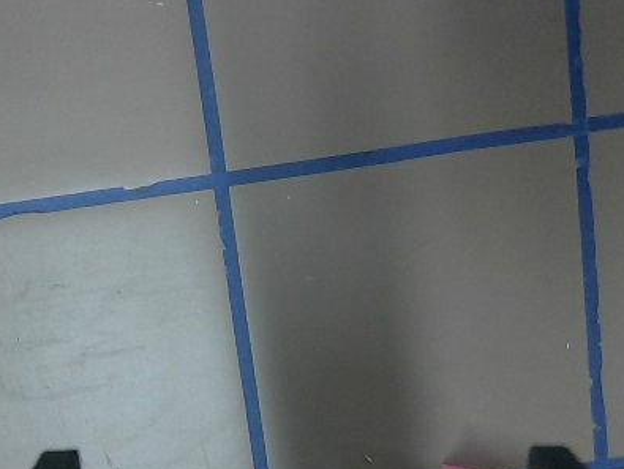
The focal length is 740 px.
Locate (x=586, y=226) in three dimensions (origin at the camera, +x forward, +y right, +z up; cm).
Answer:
(51.0, 18.2, 0.5)

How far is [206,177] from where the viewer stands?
1.577ft

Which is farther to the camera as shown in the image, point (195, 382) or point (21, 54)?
point (195, 382)

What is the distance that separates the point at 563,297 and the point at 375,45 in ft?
0.690

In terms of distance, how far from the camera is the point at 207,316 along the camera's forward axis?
48.9 cm

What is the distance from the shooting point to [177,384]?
49.1 centimetres

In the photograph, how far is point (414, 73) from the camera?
48.9cm

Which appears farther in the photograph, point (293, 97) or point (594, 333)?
point (594, 333)

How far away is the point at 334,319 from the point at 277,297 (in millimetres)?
41

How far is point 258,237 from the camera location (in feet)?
1.601

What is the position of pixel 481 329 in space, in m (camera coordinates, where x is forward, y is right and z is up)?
(0.510, 0.114, -0.065)

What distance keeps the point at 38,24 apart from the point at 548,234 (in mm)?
357

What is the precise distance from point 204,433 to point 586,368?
26.7 centimetres

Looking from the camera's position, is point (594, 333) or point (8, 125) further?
point (594, 333)

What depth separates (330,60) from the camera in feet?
1.582

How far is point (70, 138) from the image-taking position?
1.538ft

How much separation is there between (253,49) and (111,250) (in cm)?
15.8

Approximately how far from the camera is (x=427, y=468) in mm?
515

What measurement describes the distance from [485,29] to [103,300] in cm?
30.3

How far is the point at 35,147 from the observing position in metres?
0.467

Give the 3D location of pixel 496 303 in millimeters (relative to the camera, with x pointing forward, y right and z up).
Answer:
(509, 124, -47)
